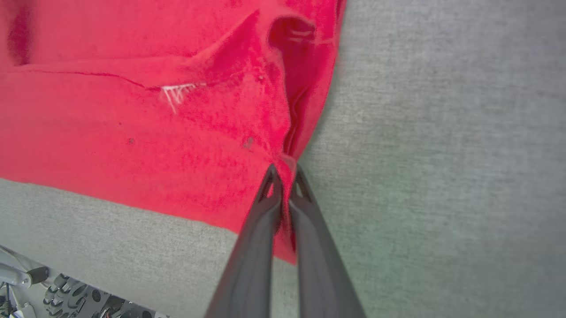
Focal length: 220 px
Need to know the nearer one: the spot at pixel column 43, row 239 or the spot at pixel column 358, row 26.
the spot at pixel column 358, row 26

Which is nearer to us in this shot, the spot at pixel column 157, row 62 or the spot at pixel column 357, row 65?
the spot at pixel column 357, row 65

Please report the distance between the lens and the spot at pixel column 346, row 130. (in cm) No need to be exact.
about 10 centimetres

